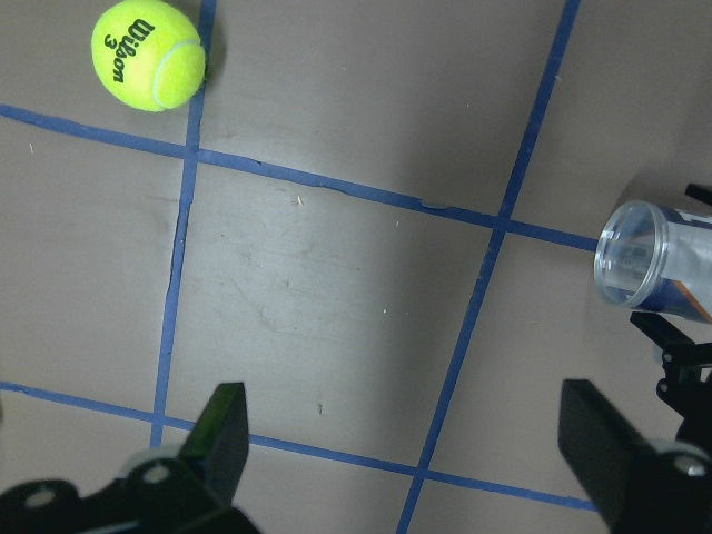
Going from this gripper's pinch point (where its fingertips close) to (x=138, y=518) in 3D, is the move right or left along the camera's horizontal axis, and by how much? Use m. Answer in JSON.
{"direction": "left", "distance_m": 0.049}

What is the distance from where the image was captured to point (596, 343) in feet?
1.405

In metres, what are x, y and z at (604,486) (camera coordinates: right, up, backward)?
(0.054, -0.050, -0.117)

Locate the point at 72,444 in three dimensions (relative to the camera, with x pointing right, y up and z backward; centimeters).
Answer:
(-26.4, -16.2, -46.9)

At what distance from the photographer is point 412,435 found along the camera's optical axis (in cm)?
46.0

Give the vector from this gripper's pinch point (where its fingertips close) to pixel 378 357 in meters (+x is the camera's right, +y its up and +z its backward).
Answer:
(0.000, -0.039, -0.276)

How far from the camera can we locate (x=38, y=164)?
390mm

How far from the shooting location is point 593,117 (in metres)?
0.372

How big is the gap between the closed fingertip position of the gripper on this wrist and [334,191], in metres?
0.254

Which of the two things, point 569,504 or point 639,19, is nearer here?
point 639,19

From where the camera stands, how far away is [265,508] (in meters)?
0.487

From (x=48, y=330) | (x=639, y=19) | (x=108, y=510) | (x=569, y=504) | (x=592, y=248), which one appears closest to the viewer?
(x=108, y=510)

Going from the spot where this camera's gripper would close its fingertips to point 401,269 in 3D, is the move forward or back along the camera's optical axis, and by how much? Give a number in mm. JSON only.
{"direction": "forward", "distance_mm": 252}

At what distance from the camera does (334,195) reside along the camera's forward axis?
39.3 centimetres

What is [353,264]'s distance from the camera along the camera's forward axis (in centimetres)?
41.0

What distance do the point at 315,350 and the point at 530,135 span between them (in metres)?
0.238

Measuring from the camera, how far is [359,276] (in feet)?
1.356

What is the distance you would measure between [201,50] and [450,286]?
0.246 metres

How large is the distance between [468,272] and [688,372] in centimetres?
16.2

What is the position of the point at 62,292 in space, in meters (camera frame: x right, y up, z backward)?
(-0.246, -0.022, -0.422)

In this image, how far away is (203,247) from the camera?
0.408 m

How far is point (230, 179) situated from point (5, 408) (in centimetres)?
29.8

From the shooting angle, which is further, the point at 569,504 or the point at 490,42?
the point at 569,504

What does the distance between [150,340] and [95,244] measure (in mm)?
90

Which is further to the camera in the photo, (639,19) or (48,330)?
(48,330)

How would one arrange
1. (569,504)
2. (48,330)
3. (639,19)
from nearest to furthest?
(639,19), (48,330), (569,504)

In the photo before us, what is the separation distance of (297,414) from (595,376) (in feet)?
0.841
